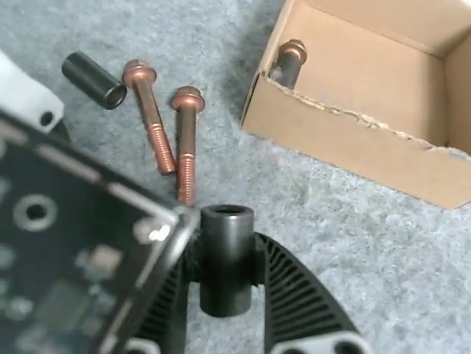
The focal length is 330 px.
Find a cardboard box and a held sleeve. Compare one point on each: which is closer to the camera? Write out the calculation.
Cardboard box: pixel (345, 144), depth ≈ 18.9 cm
Held sleeve: pixel (226, 277), depth ≈ 11.2 cm
Compare the depths: 11.2 < 18.9
Closer: held sleeve
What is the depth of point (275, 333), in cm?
8.1
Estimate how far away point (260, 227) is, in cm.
18.0
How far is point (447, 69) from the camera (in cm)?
27.9
